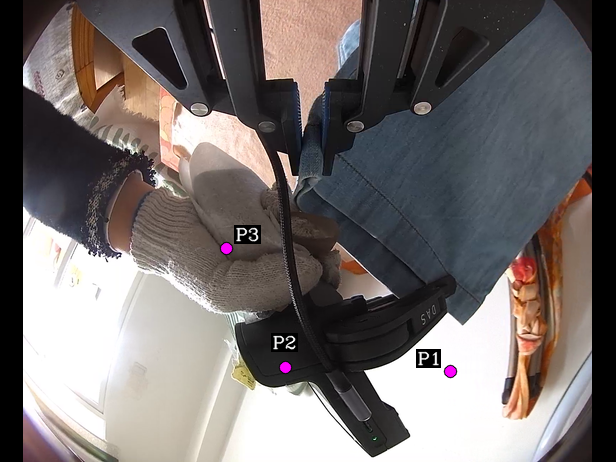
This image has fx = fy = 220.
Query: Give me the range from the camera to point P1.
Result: About 284 mm from the camera.
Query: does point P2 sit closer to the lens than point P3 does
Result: Yes
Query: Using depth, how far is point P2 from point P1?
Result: Straight line: 397 mm.
